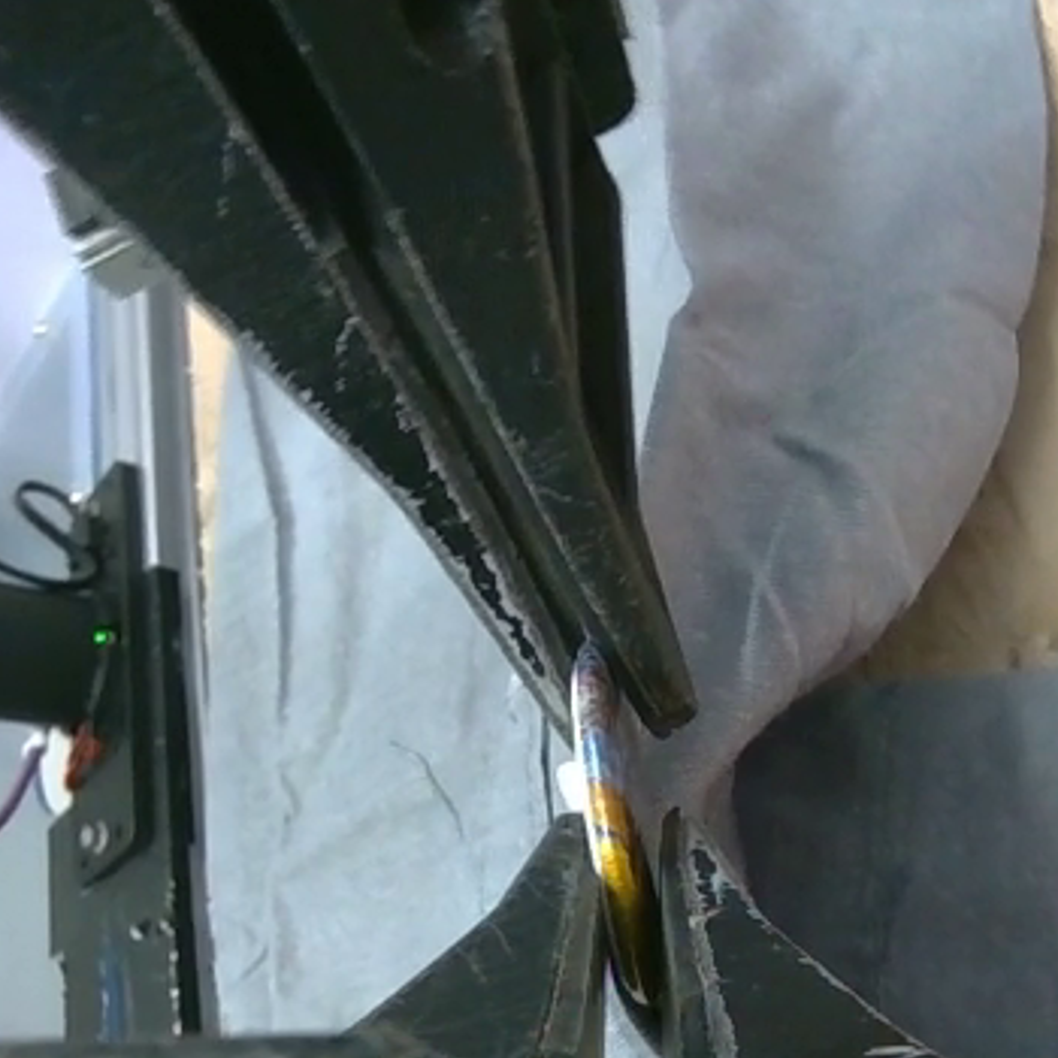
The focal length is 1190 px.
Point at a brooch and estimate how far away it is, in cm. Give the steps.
Pixel: (618, 793)
Edge pixels: (580, 649), (649, 1008)
Size in pixels = sqrt((649 - 580)**2 + (1008 - 649)**2) = 366 px
Actual size ~ 4.1 cm
Depth = focal length * actual size / size in pixels = 1190 * 4.1 / 366 = 13.3 cm
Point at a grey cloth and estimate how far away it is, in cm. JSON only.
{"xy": [869, 352], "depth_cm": 22.2}
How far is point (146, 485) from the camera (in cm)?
56.7
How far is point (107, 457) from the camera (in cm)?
61.6
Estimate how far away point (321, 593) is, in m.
0.410
